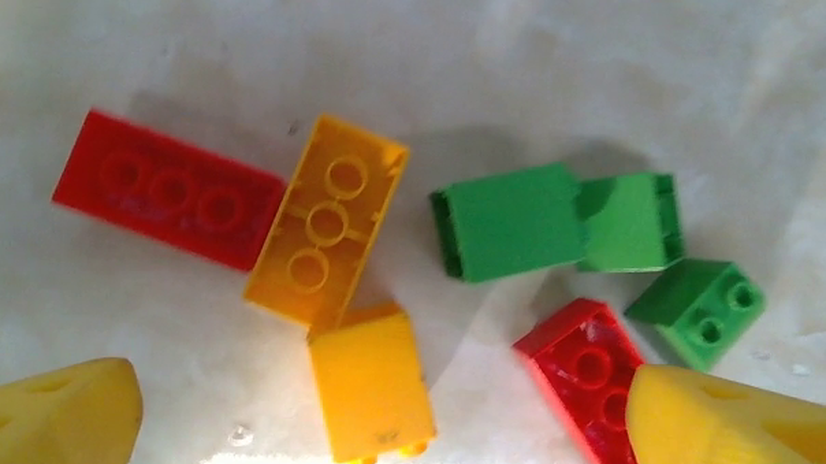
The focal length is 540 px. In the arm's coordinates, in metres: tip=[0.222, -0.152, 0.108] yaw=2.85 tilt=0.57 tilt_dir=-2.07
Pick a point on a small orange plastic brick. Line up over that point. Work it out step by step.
Small orange plastic brick: pixel (368, 388)
Spot straight below the gripper: (353, 331)
Error right in the image ≈ 0.004 m
Error up in the image ≈ -0.017 m
Image right, in the arm's axes = (cos(yaw), sin(yaw)) = (cos(2.85), sin(2.85)) = (-0.958, 0.287)
Image up, in the arm's axes = (-sin(yaw), cos(yaw)) = (-0.287, -0.958)
Move = error right · image right + error up · image up = 0.004 · (-0.958, 0.287) + (-0.017) · (-0.287, -0.958) = (0.001, 0.017) m
New position = tip + move = (0.222, -0.152) + (0.001, 0.017) = (0.223, -0.135) m
Length of the move = √(0.001² + 0.017²) = 0.017 m
Lined up already (within 0.02 m)? 0.017 < 0.02, so yes
